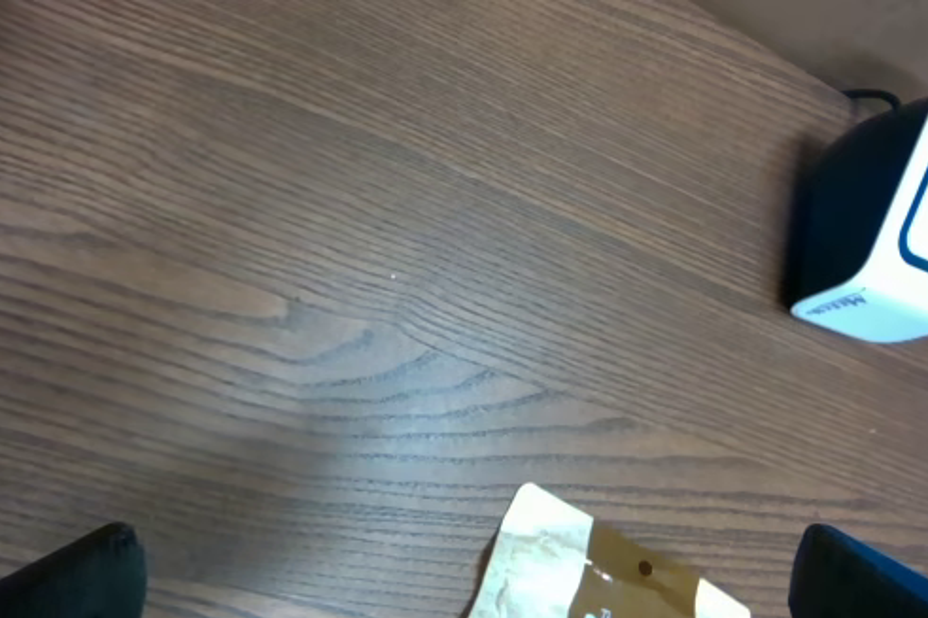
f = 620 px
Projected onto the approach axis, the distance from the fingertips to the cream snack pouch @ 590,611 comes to 13.1 cm.
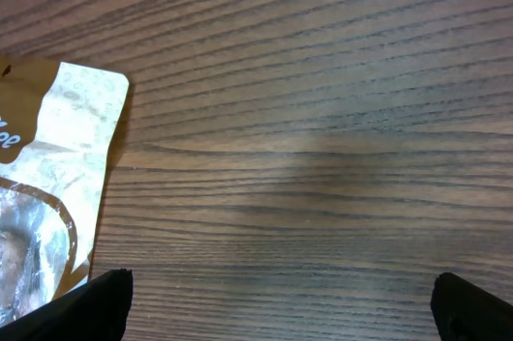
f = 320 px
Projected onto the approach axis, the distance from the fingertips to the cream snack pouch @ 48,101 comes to 10.3 cm.
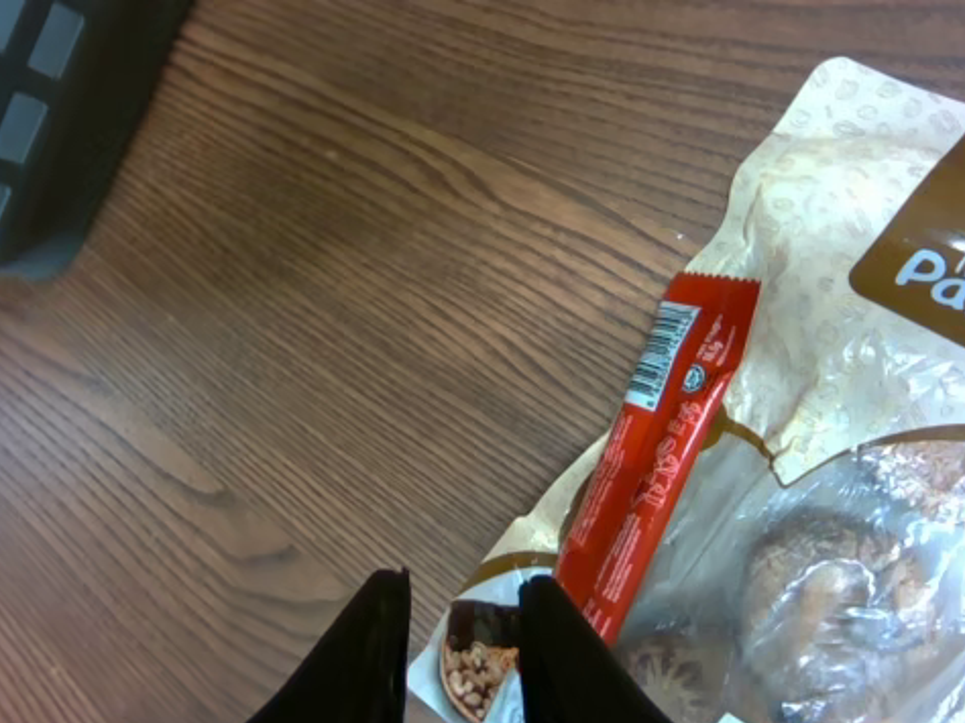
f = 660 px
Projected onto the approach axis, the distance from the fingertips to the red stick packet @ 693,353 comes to 9.4 cm.
